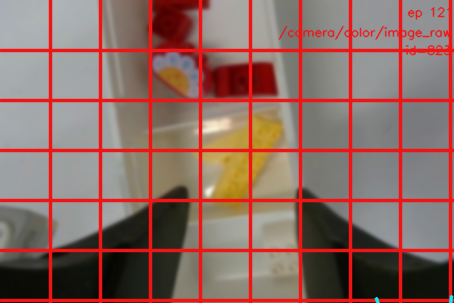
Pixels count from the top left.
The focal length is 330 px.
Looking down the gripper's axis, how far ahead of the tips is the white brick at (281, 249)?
5.2cm
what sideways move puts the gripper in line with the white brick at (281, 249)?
right by 3.3cm
